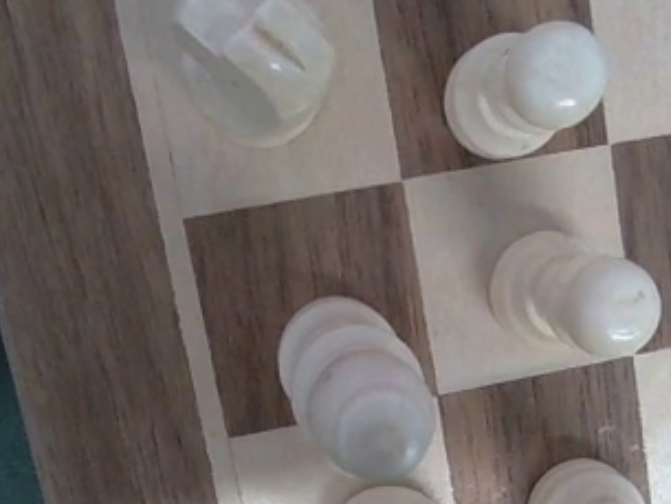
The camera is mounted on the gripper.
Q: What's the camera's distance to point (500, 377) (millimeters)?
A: about 121 millimeters
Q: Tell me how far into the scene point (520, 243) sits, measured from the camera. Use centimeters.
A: about 11.6 centimeters
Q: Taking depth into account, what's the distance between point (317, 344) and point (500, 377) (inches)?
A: about 1.3 inches
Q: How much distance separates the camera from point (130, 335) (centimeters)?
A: about 11.6 centimeters
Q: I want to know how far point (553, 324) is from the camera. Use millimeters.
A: about 103 millimeters
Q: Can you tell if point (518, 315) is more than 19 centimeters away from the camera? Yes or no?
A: no
